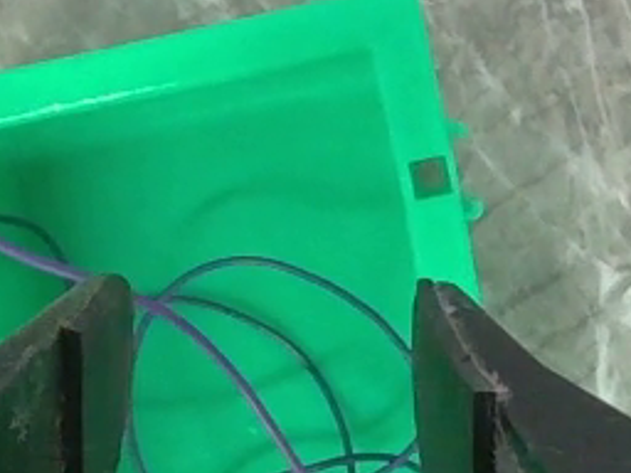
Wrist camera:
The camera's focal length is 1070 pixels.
(1) The spot at <607, 370> — depth (centimeters)?
Solution: Roughly 26.7 centimetres.
(2) Work out how far the spot at <220, 304> is from the camera's viewpoint. In centimeters, please.
Solution: Maybe 27.0 centimetres.
(3) Quick check: how far is the spot at <57, 232> from the spot at <353, 158> (centimeters)?
Solution: Best guess: 7.8 centimetres.
(4) how far is the spot at <203, 245> from the spot at <188, 341> in real life
In centimeters, please.
Solution: It's about 2.5 centimetres.
(5) What distance separates the spot at <353, 158> from the camera (centimeters)?
Solution: About 26.5 centimetres from the camera.
(6) Quick one: the spot at <504, 378> nearer the lens than the spot at <203, 245>?
Solution: Yes
(7) Estimate the distance from the camera to the spot at <57, 232>. In centimeters, please.
Solution: 27.3 centimetres, roughly.
(8) does the camera sit more than 40 centimetres from the spot at <188, 341>
Solution: No
